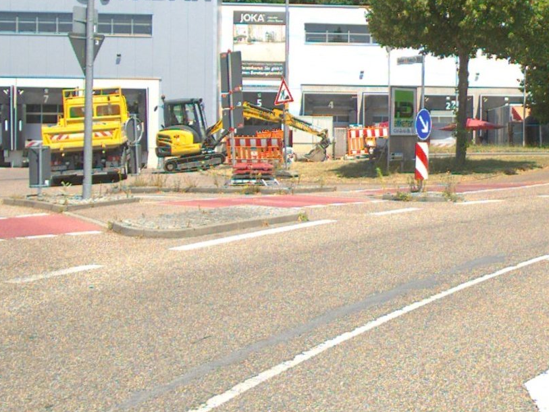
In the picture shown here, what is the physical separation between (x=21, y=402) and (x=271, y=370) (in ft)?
5.13

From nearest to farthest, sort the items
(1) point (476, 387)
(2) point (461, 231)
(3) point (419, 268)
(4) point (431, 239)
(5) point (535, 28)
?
(1) point (476, 387) → (3) point (419, 268) → (4) point (431, 239) → (2) point (461, 231) → (5) point (535, 28)

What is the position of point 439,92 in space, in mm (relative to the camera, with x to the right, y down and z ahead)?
(10643, -7025, 69840)

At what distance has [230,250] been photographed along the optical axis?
13557 millimetres

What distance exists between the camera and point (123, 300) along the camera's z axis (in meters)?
9.95

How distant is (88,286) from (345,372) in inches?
170

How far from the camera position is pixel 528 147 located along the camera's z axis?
42.2 meters

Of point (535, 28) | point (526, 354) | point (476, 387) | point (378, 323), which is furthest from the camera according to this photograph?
point (535, 28)

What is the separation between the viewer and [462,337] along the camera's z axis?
27.0 ft

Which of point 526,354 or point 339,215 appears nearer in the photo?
point 526,354

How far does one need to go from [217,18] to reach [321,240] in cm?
5129

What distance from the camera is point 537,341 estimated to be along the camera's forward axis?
806cm

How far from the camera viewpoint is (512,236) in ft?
50.4

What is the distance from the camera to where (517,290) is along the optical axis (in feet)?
34.6

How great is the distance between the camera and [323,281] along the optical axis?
11107mm

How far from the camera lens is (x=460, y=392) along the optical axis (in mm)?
6497

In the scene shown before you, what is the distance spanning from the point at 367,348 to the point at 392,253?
18.1 ft

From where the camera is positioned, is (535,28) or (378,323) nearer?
(378,323)

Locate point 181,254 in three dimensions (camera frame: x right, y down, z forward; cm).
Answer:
(-108, 55, 1321)

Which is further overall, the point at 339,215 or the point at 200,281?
the point at 339,215

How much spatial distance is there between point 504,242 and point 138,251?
16.1 ft

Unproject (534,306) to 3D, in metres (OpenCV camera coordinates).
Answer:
(2.32, 0.87, 9.64)

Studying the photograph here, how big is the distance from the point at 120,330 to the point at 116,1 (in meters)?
58.0
